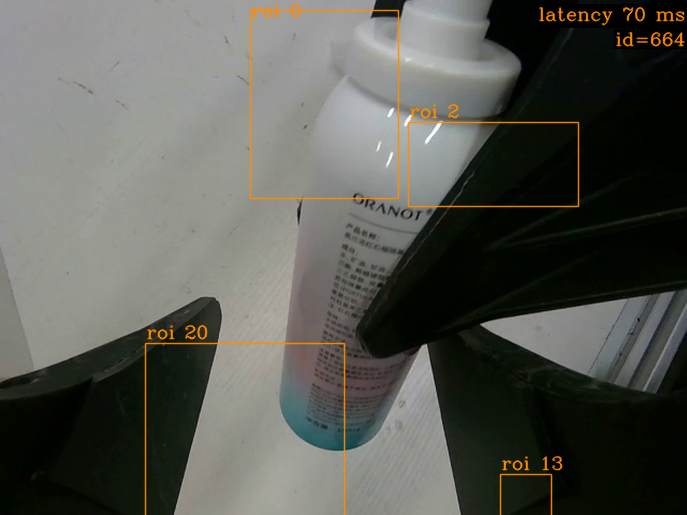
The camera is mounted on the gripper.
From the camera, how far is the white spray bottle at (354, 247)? roughly 9.3 centimetres
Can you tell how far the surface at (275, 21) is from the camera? roughly 38.0 centimetres
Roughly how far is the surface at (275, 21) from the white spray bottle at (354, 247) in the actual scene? roughly 36.4 centimetres
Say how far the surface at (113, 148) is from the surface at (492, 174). roughly 34.7 centimetres
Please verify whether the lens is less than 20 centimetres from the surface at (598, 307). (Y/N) N
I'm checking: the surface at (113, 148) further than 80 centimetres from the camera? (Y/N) N
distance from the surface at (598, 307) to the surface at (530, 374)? roughly 31.0 centimetres
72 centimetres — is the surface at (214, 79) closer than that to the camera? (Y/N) Y
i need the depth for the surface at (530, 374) roughly 8.1 centimetres
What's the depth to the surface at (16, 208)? roughly 32.4 centimetres
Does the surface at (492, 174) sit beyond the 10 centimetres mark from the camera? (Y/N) N
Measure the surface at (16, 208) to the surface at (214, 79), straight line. roughly 18.9 centimetres
